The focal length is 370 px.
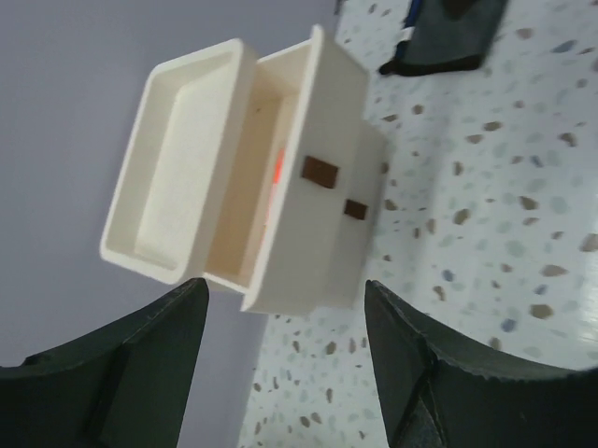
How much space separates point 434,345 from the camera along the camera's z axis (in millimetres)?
81

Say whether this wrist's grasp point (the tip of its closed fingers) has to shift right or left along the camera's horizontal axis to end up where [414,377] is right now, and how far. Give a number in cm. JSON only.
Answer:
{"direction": "right", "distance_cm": 3.3}

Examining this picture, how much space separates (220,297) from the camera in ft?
1.965

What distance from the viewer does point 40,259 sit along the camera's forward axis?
0.438 meters

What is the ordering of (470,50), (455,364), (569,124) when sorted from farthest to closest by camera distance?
(470,50)
(569,124)
(455,364)

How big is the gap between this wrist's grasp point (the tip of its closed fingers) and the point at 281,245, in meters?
0.166

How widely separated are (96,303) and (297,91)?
1.242ft

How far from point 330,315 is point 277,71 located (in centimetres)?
33.5

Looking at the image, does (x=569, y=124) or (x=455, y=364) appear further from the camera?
(x=569, y=124)

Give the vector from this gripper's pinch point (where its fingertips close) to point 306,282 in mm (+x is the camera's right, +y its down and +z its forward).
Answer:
(10, 27, 190)

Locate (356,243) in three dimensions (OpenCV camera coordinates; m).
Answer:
(0.070, 0.022, 0.498)

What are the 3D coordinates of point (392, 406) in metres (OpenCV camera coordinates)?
(0.025, 0.051, 0.102)

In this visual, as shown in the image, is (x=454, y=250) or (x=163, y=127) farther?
(x=163, y=127)

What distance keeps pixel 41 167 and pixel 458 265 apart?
0.507m

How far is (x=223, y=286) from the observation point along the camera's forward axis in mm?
368

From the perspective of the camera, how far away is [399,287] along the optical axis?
0.464 metres

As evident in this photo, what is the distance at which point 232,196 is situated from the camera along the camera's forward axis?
43.6 centimetres

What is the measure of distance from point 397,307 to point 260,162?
1.214 feet

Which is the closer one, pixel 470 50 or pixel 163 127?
pixel 470 50

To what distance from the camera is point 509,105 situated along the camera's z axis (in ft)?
1.372

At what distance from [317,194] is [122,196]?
287 millimetres

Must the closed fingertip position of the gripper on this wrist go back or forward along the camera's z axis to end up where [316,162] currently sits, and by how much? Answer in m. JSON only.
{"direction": "forward", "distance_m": 0.175}

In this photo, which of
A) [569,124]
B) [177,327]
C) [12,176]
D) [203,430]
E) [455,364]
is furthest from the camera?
[203,430]

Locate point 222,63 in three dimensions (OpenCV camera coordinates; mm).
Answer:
(-95, -189, 419)

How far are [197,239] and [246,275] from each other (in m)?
0.074

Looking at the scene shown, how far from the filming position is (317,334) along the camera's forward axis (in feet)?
1.770

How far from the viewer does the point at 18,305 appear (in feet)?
1.390
